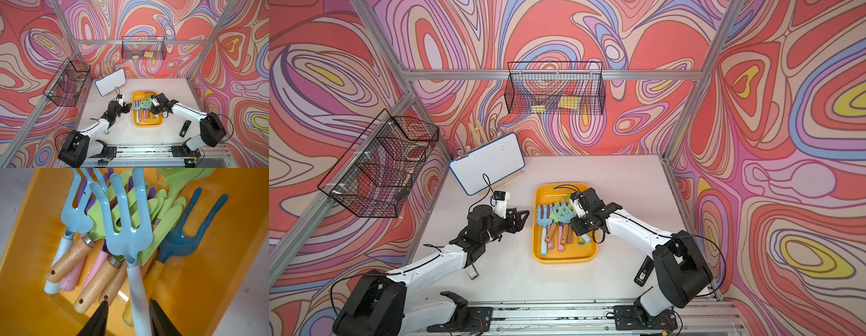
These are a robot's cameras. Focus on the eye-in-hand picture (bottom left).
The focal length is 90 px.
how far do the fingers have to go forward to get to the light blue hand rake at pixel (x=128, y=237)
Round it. Around 6 centimetres
